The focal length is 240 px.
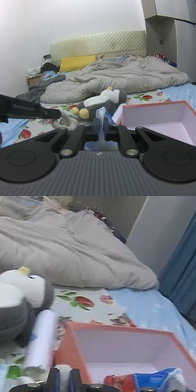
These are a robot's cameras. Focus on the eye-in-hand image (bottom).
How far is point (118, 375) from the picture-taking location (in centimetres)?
56.7

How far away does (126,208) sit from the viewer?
2.123 metres

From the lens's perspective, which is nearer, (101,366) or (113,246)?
(101,366)

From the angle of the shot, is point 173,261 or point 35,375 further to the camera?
point 173,261

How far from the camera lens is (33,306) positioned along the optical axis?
0.557 meters

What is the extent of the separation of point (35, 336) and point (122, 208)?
1.930 m

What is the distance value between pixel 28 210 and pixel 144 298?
26.59 inches

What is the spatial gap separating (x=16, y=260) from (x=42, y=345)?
0.322m

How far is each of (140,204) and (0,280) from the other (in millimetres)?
1749

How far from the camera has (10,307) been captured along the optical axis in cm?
45.1

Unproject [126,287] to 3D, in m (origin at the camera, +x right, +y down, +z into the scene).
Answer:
(0.123, -0.028, 1.030)

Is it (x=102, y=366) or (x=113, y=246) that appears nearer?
(x=102, y=366)

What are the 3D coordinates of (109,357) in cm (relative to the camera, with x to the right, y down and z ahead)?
(3.0, 15.5, 57.5)

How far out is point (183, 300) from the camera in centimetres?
245.3

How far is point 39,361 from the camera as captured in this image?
1.426 ft

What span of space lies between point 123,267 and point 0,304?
66.7 cm

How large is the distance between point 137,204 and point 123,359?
174.4 cm

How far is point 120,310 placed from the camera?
851 millimetres

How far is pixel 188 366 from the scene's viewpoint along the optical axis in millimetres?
546

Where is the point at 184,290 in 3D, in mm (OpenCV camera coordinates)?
(925, -54, 2433)

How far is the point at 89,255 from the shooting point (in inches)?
38.62

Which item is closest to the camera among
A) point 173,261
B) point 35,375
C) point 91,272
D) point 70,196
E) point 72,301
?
point 35,375

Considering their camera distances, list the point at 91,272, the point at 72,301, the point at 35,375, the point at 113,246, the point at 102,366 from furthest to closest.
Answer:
the point at 113,246, the point at 91,272, the point at 72,301, the point at 102,366, the point at 35,375
